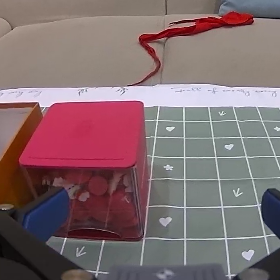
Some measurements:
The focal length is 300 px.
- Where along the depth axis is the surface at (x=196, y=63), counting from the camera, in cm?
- 74.2 cm.
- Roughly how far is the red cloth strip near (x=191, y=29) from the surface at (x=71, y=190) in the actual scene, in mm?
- Roughly 724 mm in a straight line.
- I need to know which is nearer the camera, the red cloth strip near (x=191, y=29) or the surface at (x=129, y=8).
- The red cloth strip near (x=191, y=29) is in front.
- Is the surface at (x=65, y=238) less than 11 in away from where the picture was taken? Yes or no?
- no
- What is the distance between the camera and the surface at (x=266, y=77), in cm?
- 66.8 cm from the camera.
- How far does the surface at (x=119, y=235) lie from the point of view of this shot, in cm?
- The surface at (x=119, y=235) sits about 33.7 cm away.
